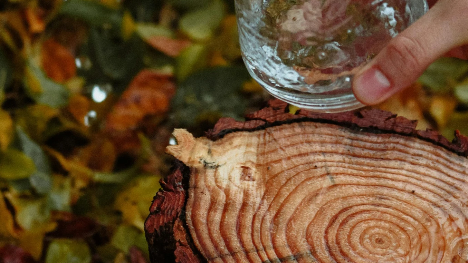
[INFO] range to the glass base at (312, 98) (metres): 0.56
